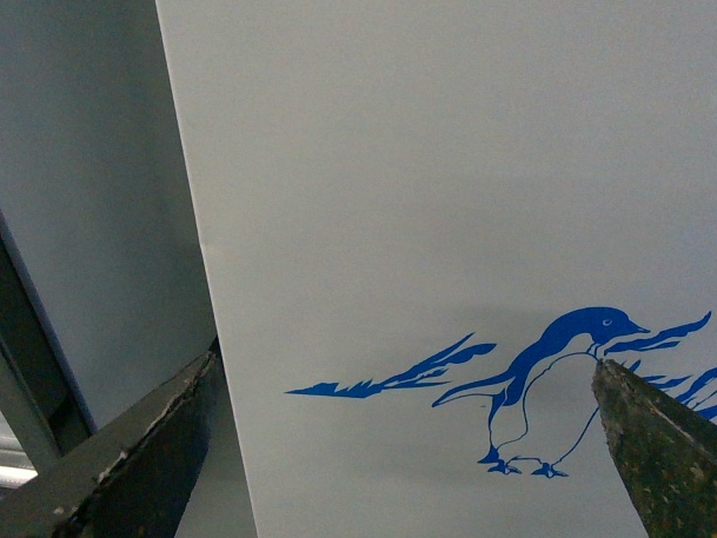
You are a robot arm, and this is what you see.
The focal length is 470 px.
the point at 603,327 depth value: 21.0 centimetres.
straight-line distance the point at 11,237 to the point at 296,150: 29.3 centimetres.
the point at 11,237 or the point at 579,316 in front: The point at 579,316.
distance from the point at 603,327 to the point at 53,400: 43.7 centimetres.
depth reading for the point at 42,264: 38.3 centimetres.
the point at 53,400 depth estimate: 41.0 centimetres.
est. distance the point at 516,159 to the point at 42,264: 38.0 centimetres.
